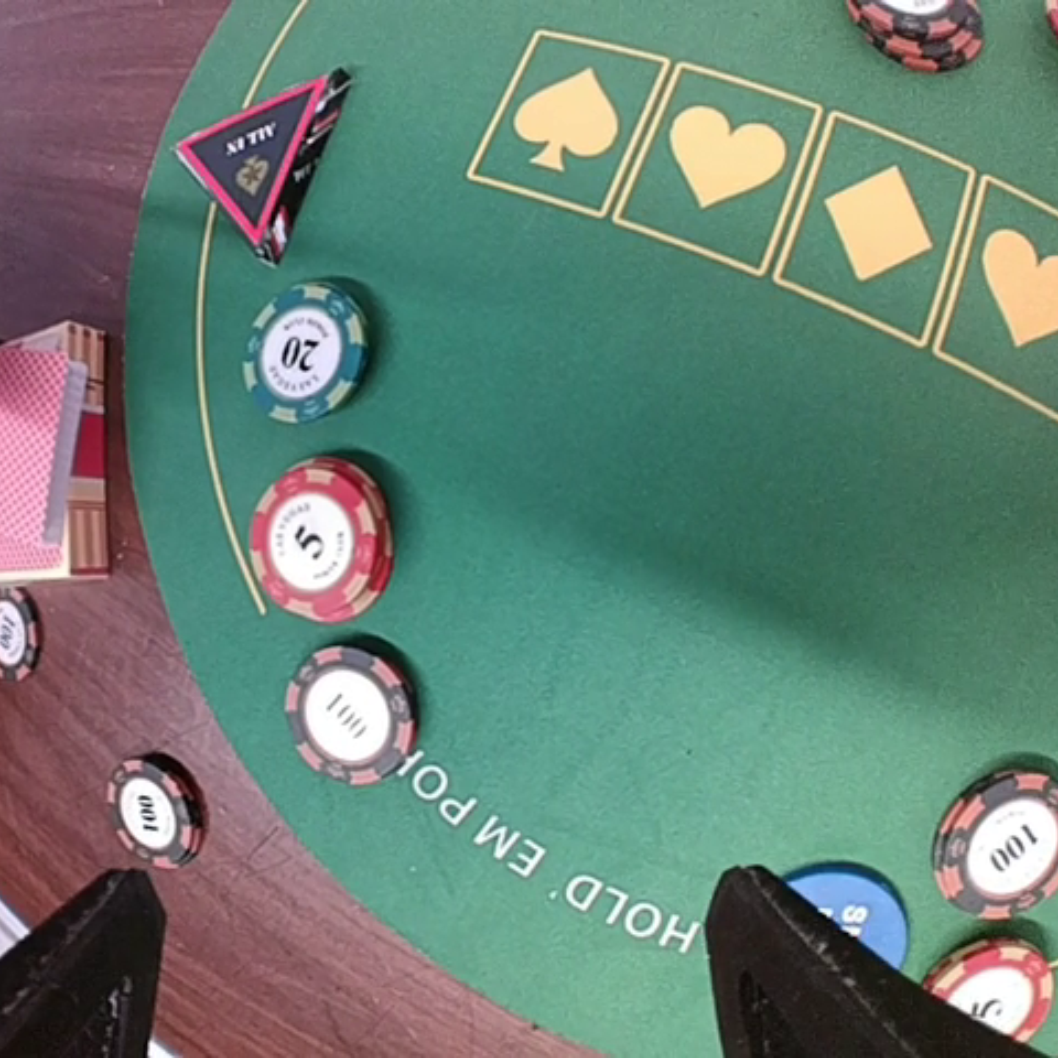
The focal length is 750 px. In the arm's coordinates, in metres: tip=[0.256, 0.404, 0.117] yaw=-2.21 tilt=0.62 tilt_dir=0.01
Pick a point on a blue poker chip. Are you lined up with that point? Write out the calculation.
Blue poker chip: pixel (307, 351)
Spot straight below the gripper: (589, 754)
Offset right in the picture ~ -0.073 m
Offset up in the picture ~ 0.112 m
Picture right, in the arm's axes = (cos(yaw), sin(yaw)) = (cos(-2.21), sin(-2.21)) = (-0.597, -0.803)
Picture up, in the arm's axes = (-sin(yaw), cos(yaw)) = (0.803, -0.597)
Move = offset right * picture right + offset up * picture up = -0.073 * (-0.597, -0.803) + 0.112 * (0.803, -0.597) = (0.134, -0.008) m
New position = tip + move = (0.256, 0.404) + (0.134, -0.008) = (0.390, 0.396) m
Distance to move = sqrt(0.134**2 + (-0.008)**2) = 0.134 m
Lined up (within 0.02 m)? 0.134 >= 0.02, so no
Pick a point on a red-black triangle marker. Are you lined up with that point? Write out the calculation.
Red-black triangle marker: pixel (258, 159)
Spot straight below the gripper: (589, 754)
Offset right in the picture ~ -0.091 m
Offset up in the picture ~ 0.180 m
Picture right, in the arm's axes = (cos(yaw), sin(yaw)) = (cos(-2.21), sin(-2.21)) = (-0.597, -0.803)
Picture up, in the arm's axes = (-sin(yaw), cos(yaw)) = (0.803, -0.597)
Move = offset right * picture right + offset up * picture up = -0.091 * (-0.597, -0.803) + 0.180 * (0.803, -0.597) = (0.199, -0.034) m
New position = tip + move = (0.256, 0.404) + (0.199, -0.034) = (0.455, 0.370) m
Distance to move = sqrt(0.199**2 + (-0.034)**2) = 0.202 m
Lined up (within 0.02 m)? 0.202 >= 0.02, so no
